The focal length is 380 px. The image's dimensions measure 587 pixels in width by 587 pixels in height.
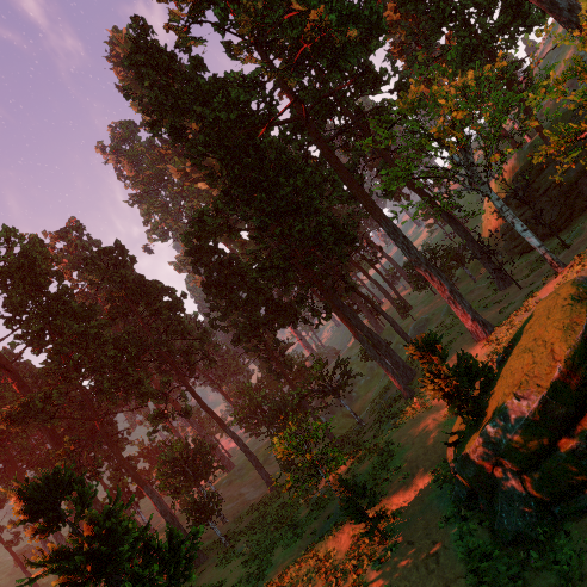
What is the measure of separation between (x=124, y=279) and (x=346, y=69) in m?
26.8

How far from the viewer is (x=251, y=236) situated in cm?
2748

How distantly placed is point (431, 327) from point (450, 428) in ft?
72.0

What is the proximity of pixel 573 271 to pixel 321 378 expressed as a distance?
20.2m

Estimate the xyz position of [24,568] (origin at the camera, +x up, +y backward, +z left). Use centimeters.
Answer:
(-3724, -4970, 3621)

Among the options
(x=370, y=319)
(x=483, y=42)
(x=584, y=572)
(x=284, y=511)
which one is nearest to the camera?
(x=584, y=572)

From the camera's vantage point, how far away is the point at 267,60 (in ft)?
95.5

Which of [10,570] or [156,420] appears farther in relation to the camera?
[10,570]

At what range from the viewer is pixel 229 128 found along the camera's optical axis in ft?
104

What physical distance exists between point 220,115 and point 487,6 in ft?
79.3

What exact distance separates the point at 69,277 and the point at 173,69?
3201 cm

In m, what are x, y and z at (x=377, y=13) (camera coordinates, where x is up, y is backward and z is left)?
(17.73, -25.94, -5.45)

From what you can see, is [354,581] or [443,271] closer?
[354,581]

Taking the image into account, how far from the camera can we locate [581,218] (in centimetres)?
3467

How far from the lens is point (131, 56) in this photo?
112 feet

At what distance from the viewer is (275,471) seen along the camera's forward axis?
4093 cm

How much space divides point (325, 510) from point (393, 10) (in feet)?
194

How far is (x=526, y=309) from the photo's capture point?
2427 cm

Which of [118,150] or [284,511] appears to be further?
[118,150]

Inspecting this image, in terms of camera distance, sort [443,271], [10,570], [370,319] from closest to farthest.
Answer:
[443,271]
[370,319]
[10,570]

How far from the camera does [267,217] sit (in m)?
28.2

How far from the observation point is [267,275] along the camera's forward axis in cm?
3263

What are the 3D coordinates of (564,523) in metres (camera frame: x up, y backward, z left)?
(-6.94, -10.65, -8.19)
